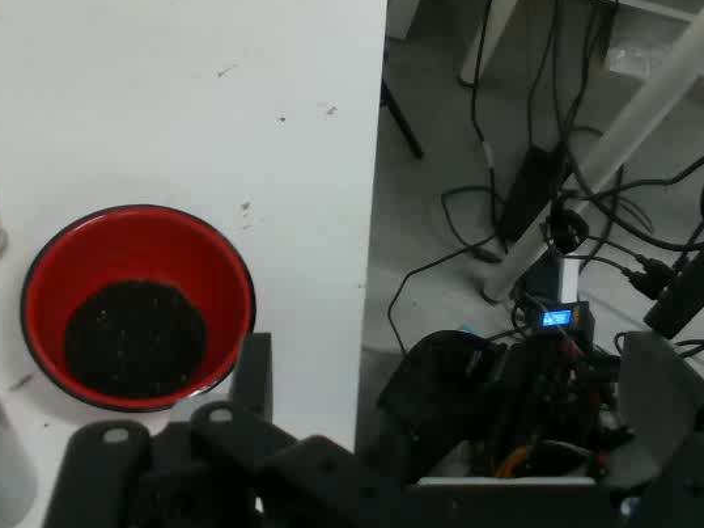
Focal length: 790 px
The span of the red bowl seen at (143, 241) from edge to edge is 15.1 centimeters.
